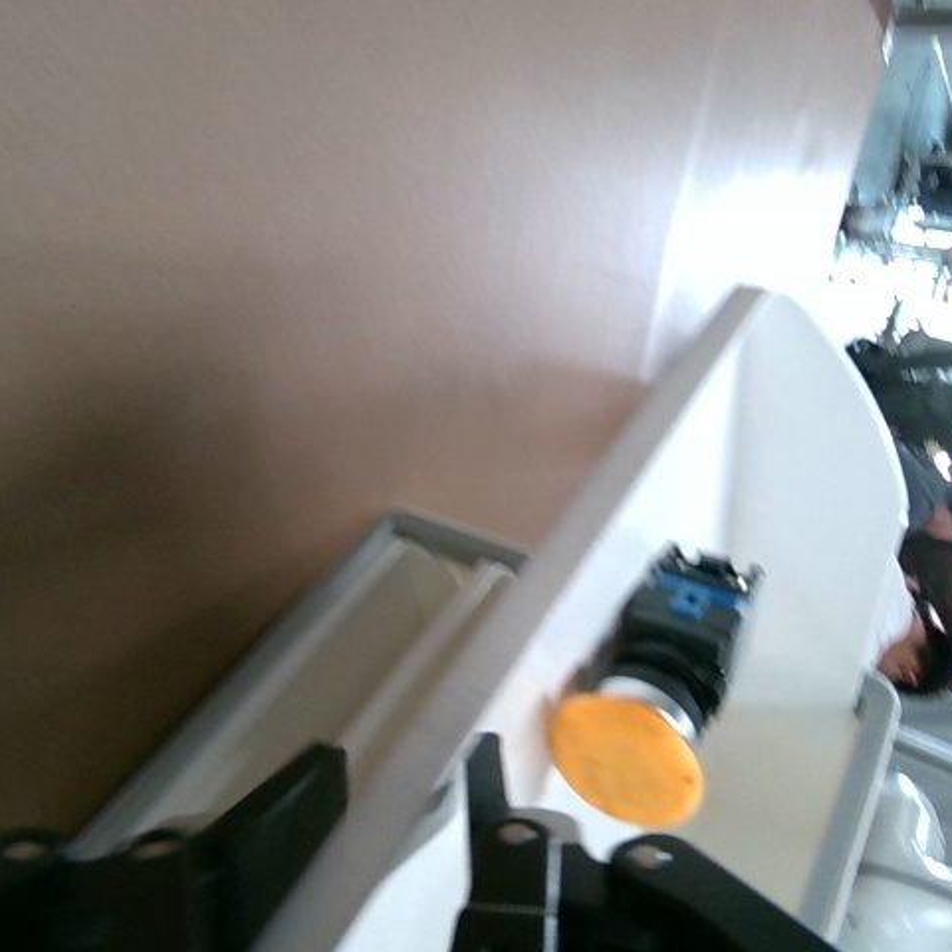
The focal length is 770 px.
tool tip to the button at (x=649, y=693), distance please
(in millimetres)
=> Around 78 millimetres, I'd say.
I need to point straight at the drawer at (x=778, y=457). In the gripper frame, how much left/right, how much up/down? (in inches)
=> Move the gripper 5.3 inches to the right and 2.4 inches up.
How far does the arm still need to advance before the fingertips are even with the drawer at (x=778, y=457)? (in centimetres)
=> Roughly 13.2 centimetres ahead of the tips.
